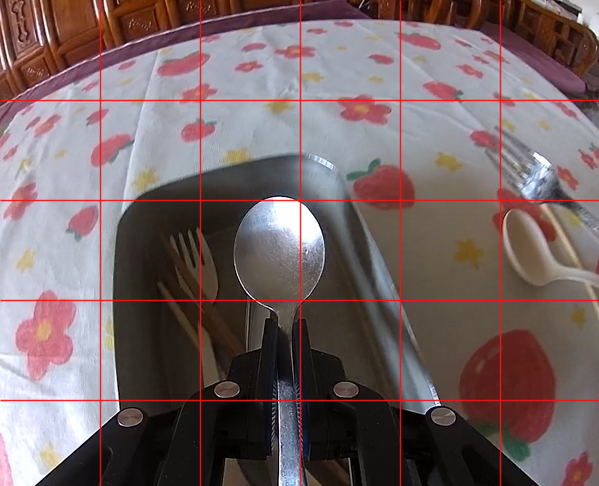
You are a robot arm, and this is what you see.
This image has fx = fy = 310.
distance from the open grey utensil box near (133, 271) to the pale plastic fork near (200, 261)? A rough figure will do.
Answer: 0.04 m.
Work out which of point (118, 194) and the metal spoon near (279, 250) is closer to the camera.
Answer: The metal spoon near (279, 250).
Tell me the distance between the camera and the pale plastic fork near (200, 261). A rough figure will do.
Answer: 0.18 m.
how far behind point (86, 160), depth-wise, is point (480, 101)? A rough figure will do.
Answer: 0.04 m.
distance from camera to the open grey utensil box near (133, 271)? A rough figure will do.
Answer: 0.15 m.
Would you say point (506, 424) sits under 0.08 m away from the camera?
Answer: No.
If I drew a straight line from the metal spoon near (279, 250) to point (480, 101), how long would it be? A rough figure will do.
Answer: 0.34 m.
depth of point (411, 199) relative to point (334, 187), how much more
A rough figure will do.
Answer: 0.05 m.
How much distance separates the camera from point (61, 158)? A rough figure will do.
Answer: 0.28 m.
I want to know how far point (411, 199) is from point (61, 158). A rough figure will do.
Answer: 0.37 m.
